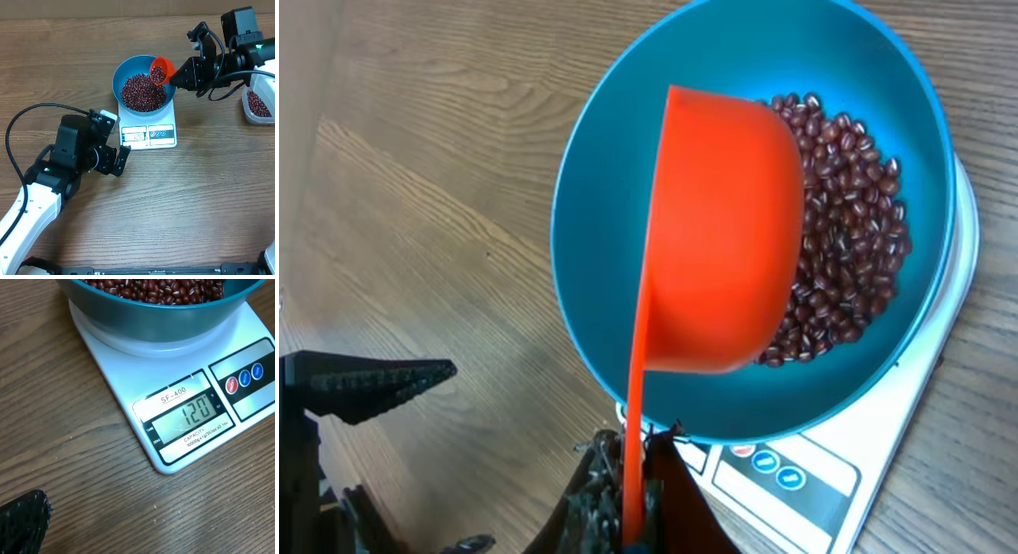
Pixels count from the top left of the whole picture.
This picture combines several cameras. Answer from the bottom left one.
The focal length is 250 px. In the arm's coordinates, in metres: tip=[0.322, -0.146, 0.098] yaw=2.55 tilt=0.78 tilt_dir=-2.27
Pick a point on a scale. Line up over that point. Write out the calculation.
Scale: pixel (177, 416)
Where the gripper would land: (154, 501)
Gap right in the image ≈ 0.016 m
Gap up in the image ≈ 0.065 m
Image right, in the arm's axes = (cos(yaw), sin(yaw)) = (cos(2.55), sin(2.55)) = (-0.830, 0.558)
Image up, in the arm's axes = (-sin(yaw), cos(yaw)) = (-0.558, -0.830)
Move = gap right × image right + gap up × image up = 0.016 × (-0.830, 0.558) + 0.065 × (-0.558, -0.830) = (-0.050, -0.045) m
Goal = tip + move = (0.322, -0.146) + (-0.050, -0.045) = (0.272, -0.191) m
Length of the move = √((-0.050)² + (-0.045)²) = 0.067 m
Lined up before the move (within 0.02 m)? 0.067 ≥ 0.02, so no
